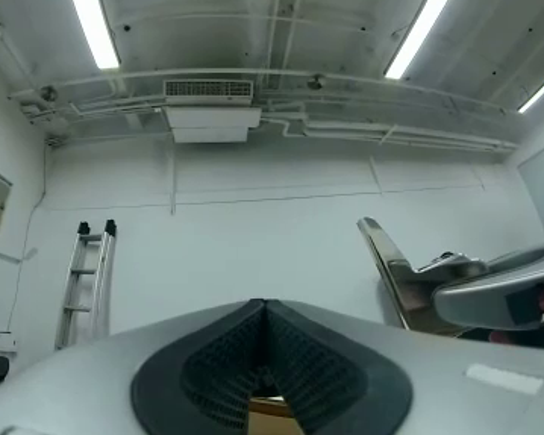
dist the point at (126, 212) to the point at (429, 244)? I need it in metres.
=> Straight line: 13.874 m.
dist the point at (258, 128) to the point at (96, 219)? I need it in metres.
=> Straight line: 8.253 m.
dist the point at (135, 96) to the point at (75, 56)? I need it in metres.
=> Straight line: 2.910 m.
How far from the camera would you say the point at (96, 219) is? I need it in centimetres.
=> It's 821.1 cm away.
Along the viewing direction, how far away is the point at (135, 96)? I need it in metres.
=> 8.002 m from the camera.
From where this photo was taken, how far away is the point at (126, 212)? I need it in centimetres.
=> Somewhere near 854.4 cm.
